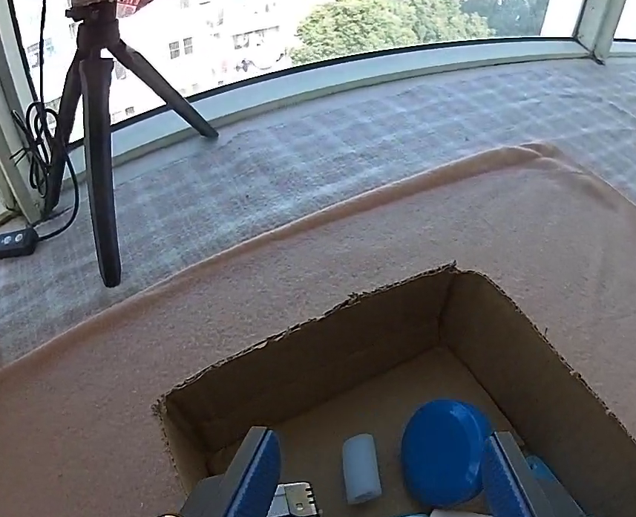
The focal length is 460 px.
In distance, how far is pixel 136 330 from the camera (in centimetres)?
28.1

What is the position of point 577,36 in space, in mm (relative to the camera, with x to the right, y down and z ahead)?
(464, -440, 686)

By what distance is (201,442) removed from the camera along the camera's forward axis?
209 mm

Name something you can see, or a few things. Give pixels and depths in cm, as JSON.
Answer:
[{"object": "cardboard box", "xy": [554, 408], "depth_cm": 19.1}]

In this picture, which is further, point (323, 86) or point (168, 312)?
point (323, 86)

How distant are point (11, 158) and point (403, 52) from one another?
47.4 centimetres

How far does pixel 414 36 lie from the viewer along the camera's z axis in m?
0.557

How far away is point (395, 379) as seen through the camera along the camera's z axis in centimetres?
24.7

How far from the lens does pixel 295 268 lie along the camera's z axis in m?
0.313

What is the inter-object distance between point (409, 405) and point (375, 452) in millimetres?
37

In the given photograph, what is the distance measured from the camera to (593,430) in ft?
0.563

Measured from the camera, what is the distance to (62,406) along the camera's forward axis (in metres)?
0.243

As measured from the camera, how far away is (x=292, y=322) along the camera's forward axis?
0.927ft

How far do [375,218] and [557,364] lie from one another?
7.52 inches

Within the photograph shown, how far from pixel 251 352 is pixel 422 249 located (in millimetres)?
172

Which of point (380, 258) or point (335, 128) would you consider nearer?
point (380, 258)

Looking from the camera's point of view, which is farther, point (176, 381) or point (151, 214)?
point (151, 214)

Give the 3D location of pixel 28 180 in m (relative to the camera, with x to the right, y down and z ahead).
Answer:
(-0.258, -0.076, 0.343)
